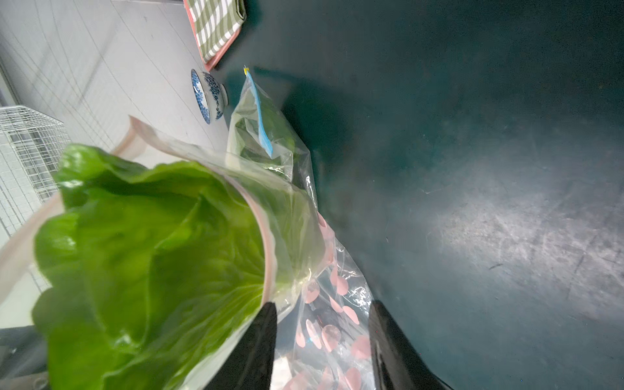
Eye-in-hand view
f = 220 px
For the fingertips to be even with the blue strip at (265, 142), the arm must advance 16.7 centimetres.
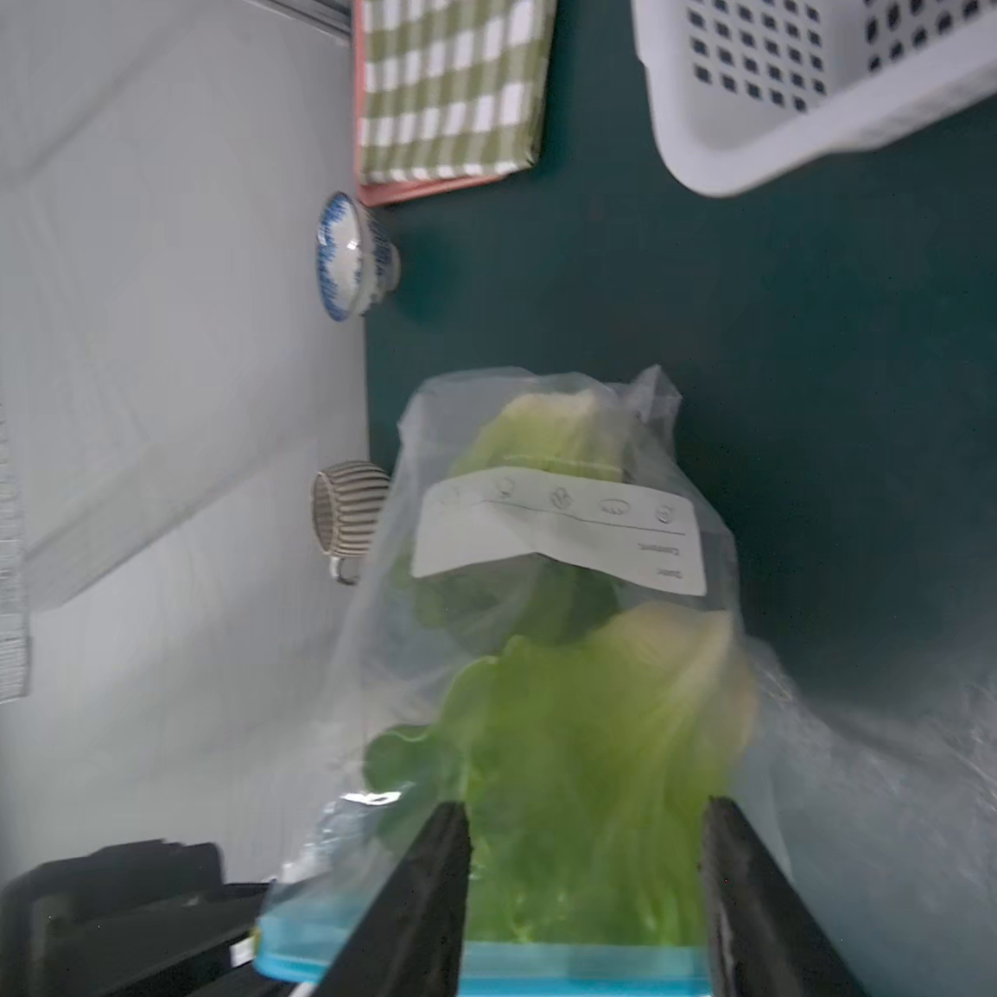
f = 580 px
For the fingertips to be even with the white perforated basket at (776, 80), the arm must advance 23.8 centimetres.
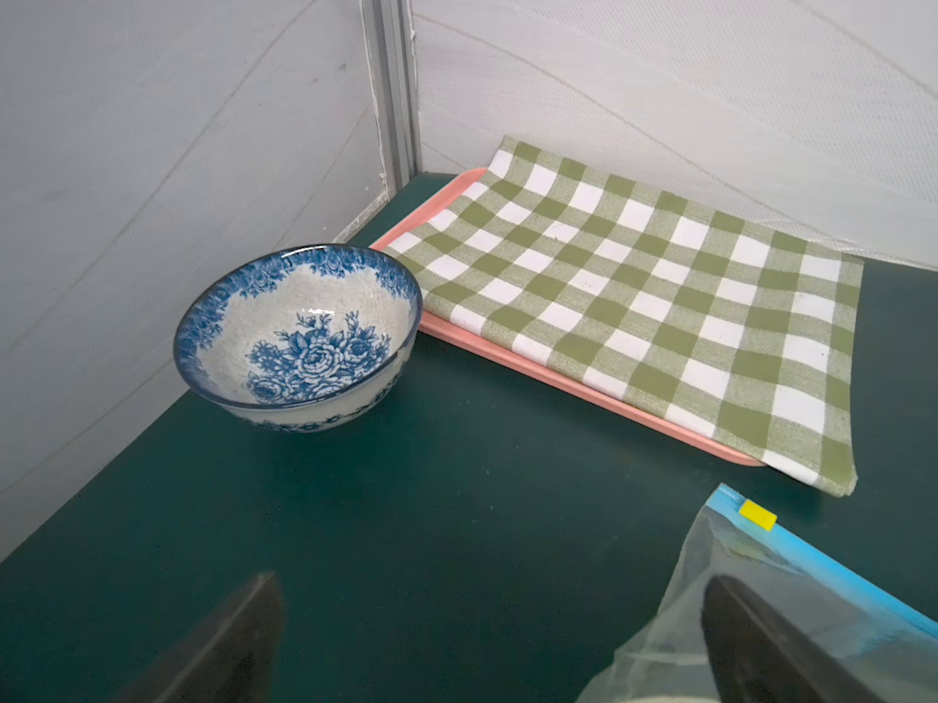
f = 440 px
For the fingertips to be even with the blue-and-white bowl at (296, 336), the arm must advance 16.9 centimetres.
